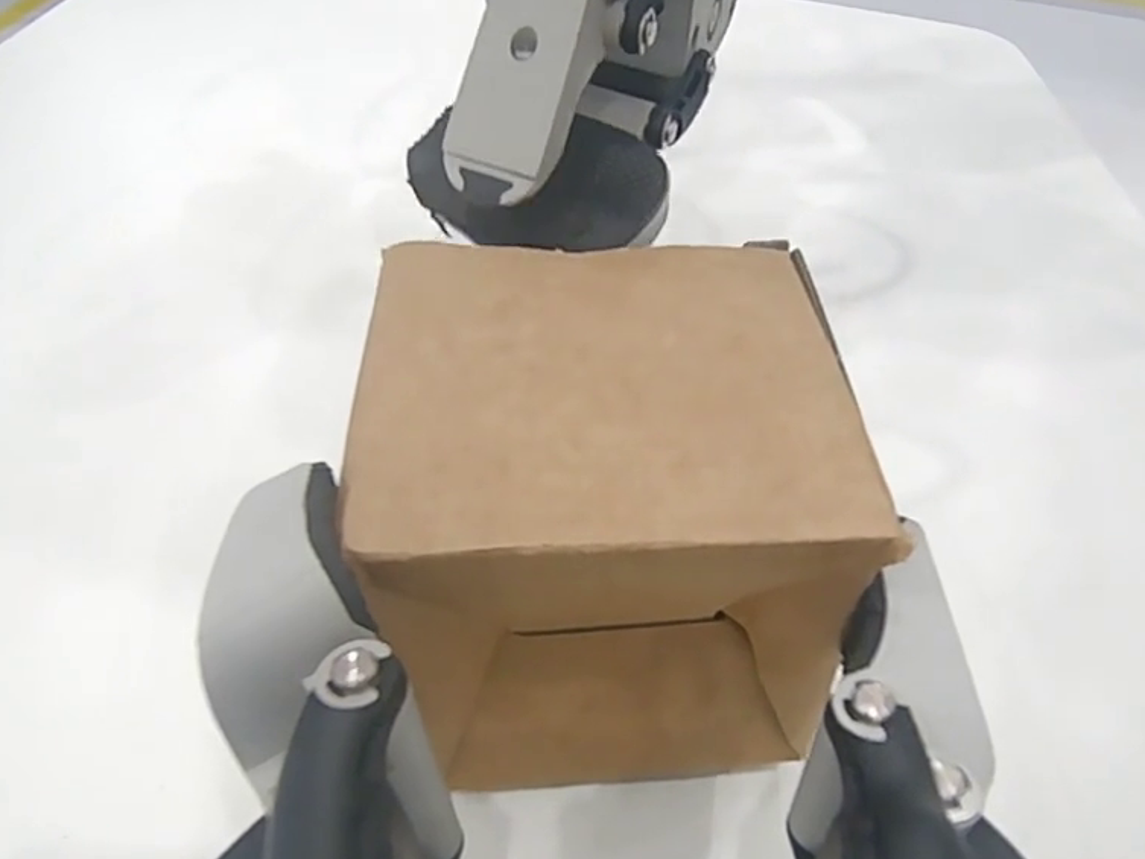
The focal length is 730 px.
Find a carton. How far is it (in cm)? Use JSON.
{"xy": [605, 394], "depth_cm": 11.1}
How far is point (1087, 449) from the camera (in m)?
0.24
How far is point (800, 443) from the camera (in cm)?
10.6
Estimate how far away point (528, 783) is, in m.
0.15
